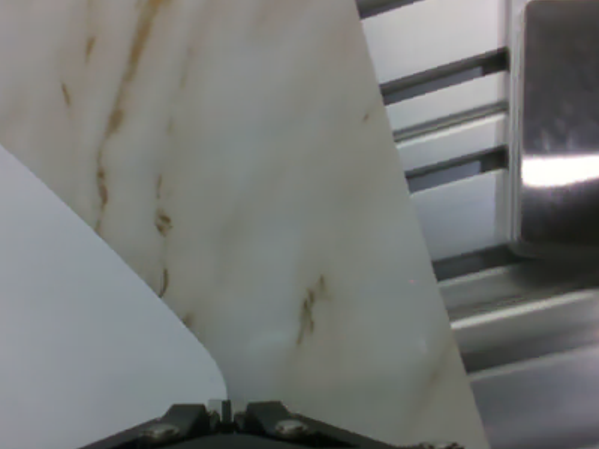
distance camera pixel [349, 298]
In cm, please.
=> 29.0 centimetres
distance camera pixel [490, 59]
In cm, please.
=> 29.4 centimetres
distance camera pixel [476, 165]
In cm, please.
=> 29.1 centimetres
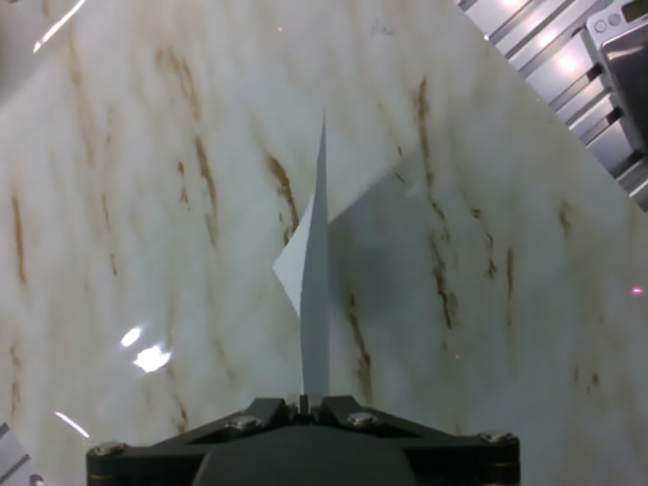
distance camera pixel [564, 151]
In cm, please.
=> 54.2 centimetres
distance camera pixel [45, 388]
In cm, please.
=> 62.4 centimetres
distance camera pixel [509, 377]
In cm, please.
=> 56.7 centimetres
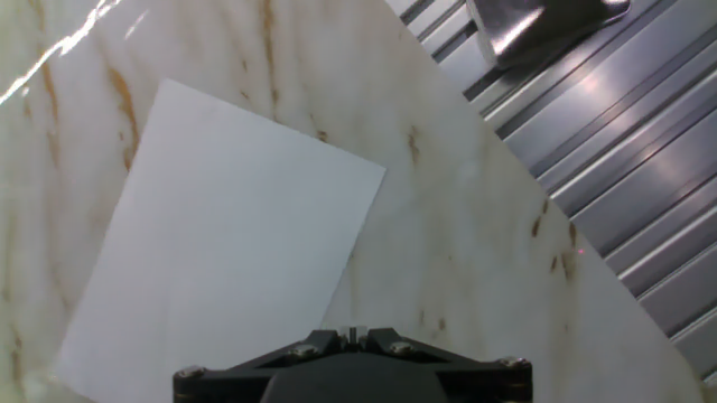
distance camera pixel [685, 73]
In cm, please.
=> 37.2 centimetres
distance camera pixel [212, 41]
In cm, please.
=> 42.9 centimetres
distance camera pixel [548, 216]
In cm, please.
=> 39.0 centimetres
